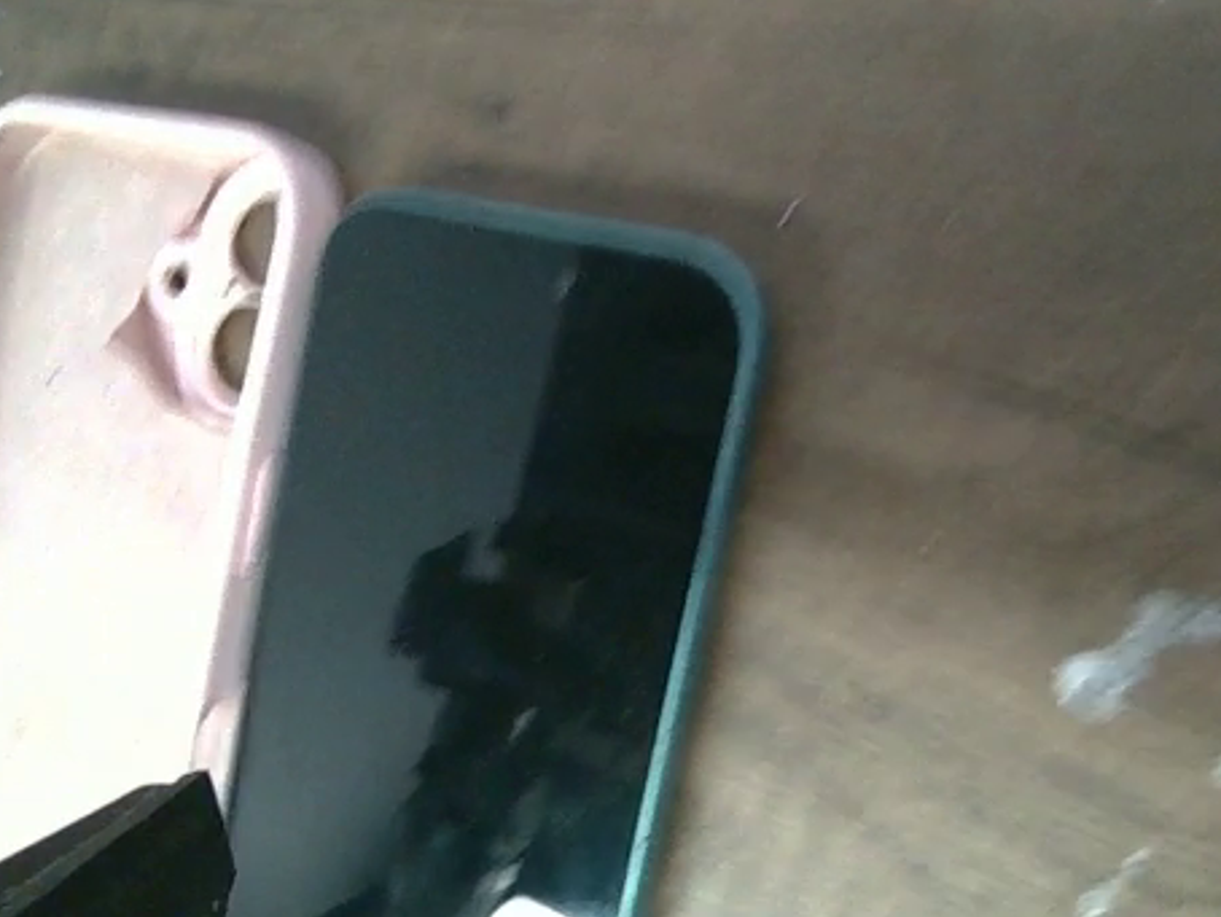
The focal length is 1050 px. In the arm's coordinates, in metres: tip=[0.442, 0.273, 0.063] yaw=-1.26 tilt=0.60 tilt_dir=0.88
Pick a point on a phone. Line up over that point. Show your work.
Phone: at (493, 670)
Where the gripper would land: (863, 766)
Error right in the picture ≈ -0.051 m
Error up in the picture ≈ 0.010 m
Picture right, in the arm's axes = (cos(yaw), sin(yaw)) = (cos(-1.26), sin(-1.26)) = (0.306, -0.952)
Picture up, in the arm's axes = (-sin(yaw), cos(yaw)) = (0.952, 0.306)
Move = error right · picture right + error up · picture up = -0.051 · (0.306, -0.952) + 0.010 · (0.952, 0.306) = (-0.006, 0.052) m
Target = tip + move = (0.442, 0.273) + (-0.006, 0.052) = (0.436, 0.325) m
Length of the move = √((-0.006)² + 0.052²) = 0.052 m
Lined up before the move (within 0.02 m)? 0.052 ≥ 0.02, so no
